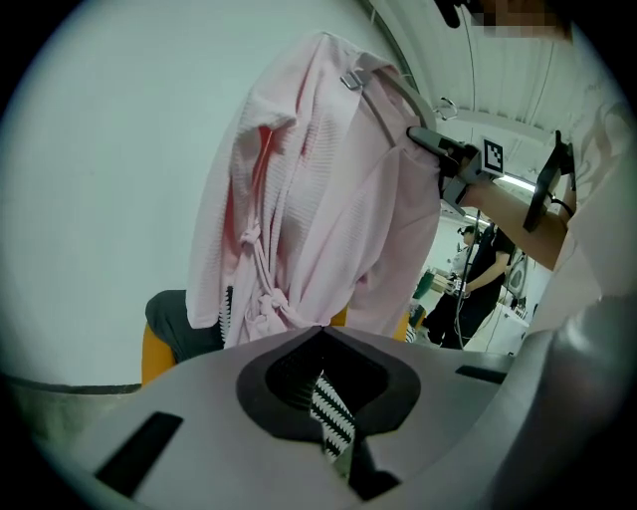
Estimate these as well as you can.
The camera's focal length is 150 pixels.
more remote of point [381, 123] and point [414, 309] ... Point [414, 309]
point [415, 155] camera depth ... 21 centimetres
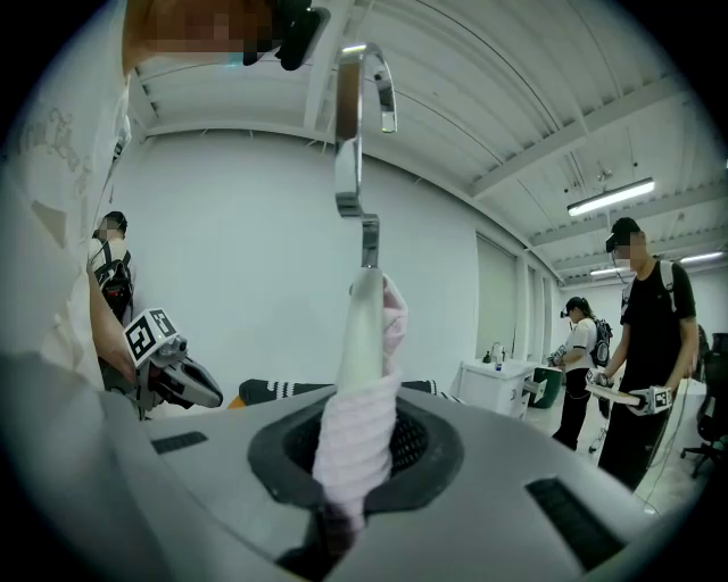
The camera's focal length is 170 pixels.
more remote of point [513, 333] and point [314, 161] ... Point [513, 333]
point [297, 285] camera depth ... 121 centimetres
